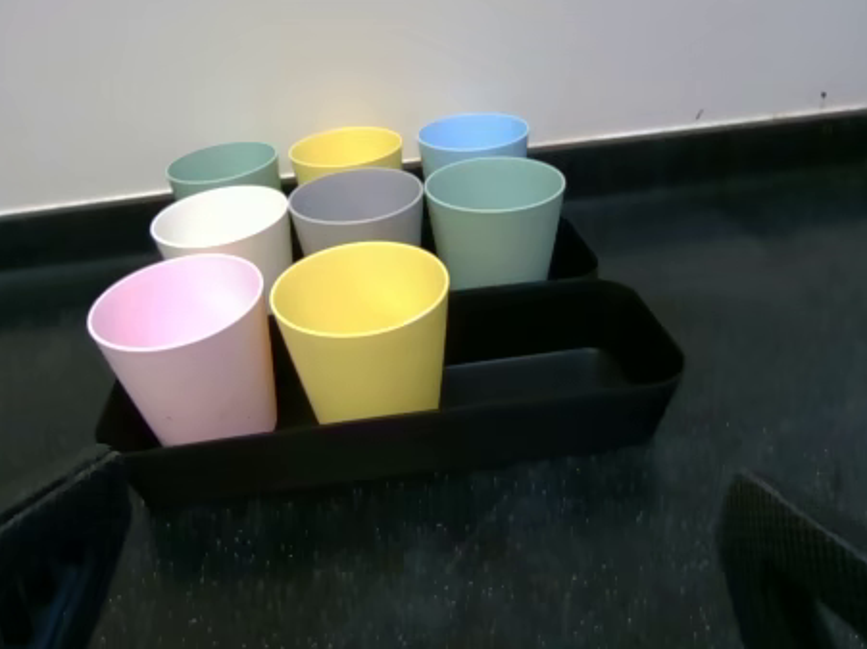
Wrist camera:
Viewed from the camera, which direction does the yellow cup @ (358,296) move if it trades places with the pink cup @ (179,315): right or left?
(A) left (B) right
A
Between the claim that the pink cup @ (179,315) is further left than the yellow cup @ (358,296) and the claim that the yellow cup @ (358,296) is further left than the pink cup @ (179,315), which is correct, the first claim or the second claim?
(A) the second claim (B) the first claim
B
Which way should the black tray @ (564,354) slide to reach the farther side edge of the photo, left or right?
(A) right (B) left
B
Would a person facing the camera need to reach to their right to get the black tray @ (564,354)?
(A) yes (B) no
B
